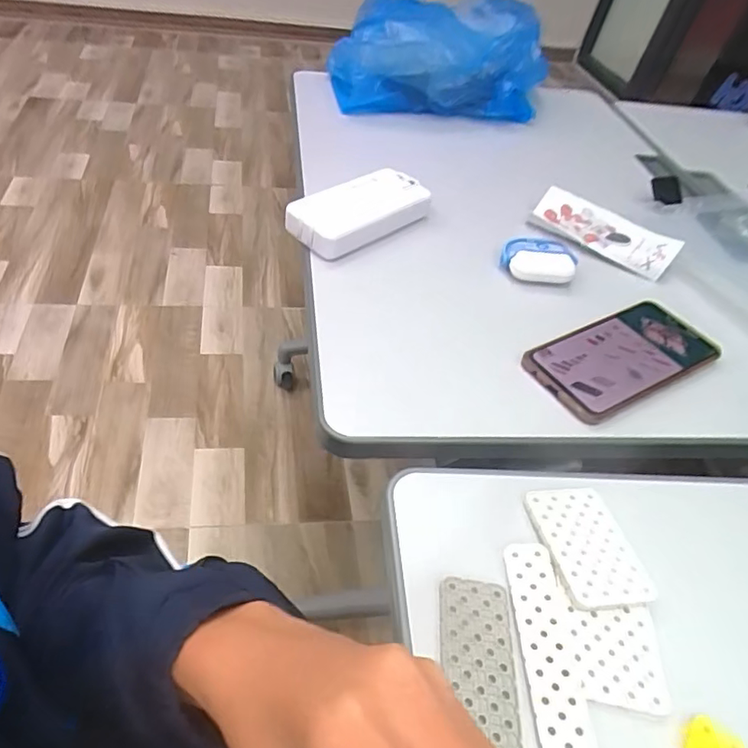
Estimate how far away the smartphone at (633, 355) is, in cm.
43.7
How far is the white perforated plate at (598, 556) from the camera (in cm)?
32.7
